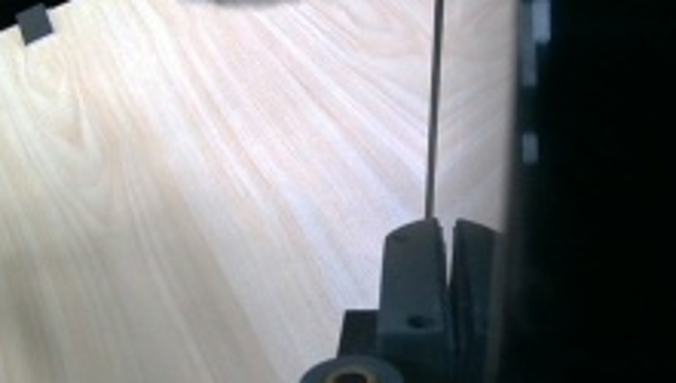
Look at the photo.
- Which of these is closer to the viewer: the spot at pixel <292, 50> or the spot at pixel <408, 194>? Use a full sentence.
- Comparing how far the spot at pixel <292, 50> and the spot at pixel <408, 194> are from the camera, the nearer is the spot at pixel <408, 194>.
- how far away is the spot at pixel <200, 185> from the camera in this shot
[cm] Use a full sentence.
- Along the camera's viewing axis, the spot at pixel <200, 185> is 33.5 centimeters out.
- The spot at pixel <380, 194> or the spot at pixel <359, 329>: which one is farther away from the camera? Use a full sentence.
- In this photo, of the spot at pixel <380, 194> and the spot at pixel <359, 329>, the more distant one is the spot at pixel <380, 194>.
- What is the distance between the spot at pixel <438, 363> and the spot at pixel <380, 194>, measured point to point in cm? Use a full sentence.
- distance from the spot at pixel <438, 363> to the spot at pixel <380, 194> is roughly 21.9 centimeters
